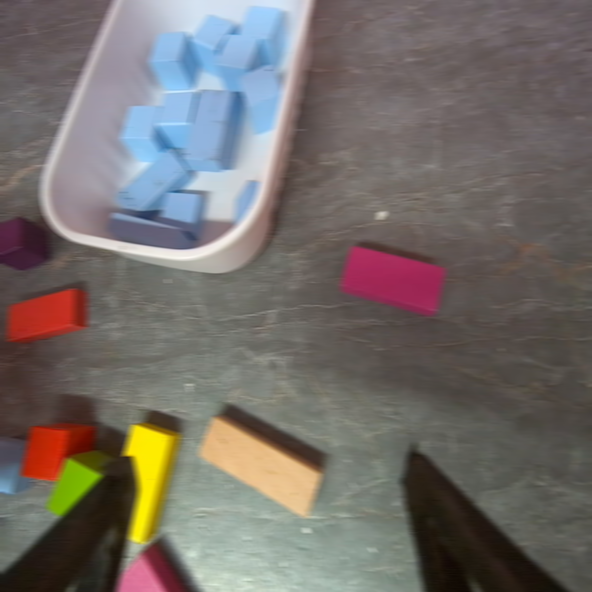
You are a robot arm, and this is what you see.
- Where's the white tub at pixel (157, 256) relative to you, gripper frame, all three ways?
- left by 2.6 inches, then up by 0.6 inches, then forward by 4.8 inches
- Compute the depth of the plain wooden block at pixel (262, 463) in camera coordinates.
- approximately 8.0 inches
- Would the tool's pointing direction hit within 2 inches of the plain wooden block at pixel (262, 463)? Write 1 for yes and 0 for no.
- 0
